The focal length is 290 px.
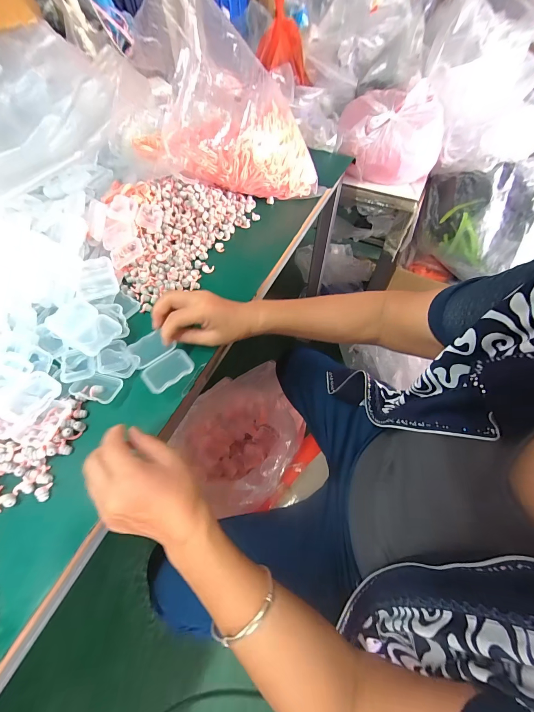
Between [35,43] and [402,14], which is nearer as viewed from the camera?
[35,43]

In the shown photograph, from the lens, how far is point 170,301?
356 millimetres

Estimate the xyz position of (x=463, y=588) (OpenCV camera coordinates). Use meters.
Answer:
(0.138, 0.163, 0.206)

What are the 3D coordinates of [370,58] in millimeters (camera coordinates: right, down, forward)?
(257, -734, 724)

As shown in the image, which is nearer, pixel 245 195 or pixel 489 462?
pixel 489 462

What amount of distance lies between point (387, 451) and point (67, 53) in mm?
955

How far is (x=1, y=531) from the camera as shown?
0.962 ft

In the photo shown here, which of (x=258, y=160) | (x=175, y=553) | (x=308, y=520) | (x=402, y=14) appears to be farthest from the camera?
(x=402, y=14)

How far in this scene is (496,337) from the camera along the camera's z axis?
0.26 metres

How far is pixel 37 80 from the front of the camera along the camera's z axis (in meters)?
0.57

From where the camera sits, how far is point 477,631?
7.39 inches

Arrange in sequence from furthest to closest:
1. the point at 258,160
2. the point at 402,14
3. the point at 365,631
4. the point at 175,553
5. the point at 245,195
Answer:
1. the point at 402,14
2. the point at 245,195
3. the point at 258,160
4. the point at 365,631
5. the point at 175,553

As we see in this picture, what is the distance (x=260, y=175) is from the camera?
1.705 ft

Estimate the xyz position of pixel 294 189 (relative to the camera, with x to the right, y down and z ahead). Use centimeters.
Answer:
(5.3, -32.1, 56.7)

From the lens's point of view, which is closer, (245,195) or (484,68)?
(245,195)

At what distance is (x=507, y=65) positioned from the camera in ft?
2.40

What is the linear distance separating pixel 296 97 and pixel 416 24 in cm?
34.8

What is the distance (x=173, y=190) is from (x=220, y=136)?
0.389 feet

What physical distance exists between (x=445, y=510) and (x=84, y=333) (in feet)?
1.45

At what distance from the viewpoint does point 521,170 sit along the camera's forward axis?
69.4 centimetres

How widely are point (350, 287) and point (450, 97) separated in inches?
26.58

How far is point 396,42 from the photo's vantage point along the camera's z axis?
0.71 meters

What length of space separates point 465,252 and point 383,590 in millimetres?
818
